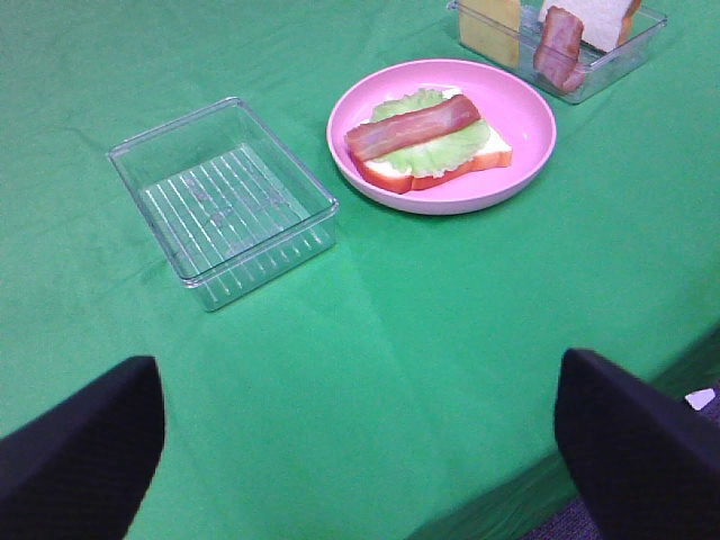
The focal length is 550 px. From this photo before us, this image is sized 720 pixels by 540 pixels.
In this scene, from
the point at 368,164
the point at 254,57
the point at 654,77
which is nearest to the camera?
the point at 368,164

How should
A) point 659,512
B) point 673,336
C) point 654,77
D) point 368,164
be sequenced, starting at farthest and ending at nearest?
point 654,77 > point 368,164 > point 673,336 > point 659,512

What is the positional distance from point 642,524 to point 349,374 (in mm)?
313

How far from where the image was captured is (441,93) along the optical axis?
0.55 meters

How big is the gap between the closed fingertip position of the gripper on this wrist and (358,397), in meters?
0.27

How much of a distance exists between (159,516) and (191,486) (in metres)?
0.02

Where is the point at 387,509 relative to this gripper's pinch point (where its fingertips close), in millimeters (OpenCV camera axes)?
(18, 127, 216)

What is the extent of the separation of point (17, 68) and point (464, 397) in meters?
0.68

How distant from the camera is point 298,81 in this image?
0.64 meters

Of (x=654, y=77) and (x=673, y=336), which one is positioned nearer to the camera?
(x=673, y=336)

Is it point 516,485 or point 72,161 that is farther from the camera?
point 72,161

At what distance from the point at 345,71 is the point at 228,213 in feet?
0.80

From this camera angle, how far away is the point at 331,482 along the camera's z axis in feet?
1.15

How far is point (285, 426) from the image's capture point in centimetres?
37.4

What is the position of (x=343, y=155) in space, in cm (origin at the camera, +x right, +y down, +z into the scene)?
(-1.4, -8.5, 52.3)

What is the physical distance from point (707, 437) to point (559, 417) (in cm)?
4.0

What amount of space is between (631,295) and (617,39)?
12.79 inches

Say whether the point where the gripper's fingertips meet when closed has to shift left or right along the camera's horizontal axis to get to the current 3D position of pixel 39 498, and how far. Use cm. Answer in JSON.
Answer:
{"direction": "left", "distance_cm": 4.3}

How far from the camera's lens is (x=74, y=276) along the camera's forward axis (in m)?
0.47

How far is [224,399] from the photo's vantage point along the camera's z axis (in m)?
0.39

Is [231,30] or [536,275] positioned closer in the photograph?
[536,275]

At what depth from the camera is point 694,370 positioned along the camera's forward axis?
42.9cm

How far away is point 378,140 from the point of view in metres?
0.51

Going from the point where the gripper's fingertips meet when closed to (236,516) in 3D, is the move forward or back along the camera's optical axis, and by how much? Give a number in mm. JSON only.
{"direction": "forward", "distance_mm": 219}

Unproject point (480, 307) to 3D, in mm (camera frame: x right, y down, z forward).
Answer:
(94, 47, 424)

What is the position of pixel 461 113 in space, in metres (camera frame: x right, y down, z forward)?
(0.098, -0.125, 0.526)

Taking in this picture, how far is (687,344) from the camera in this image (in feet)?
1.30
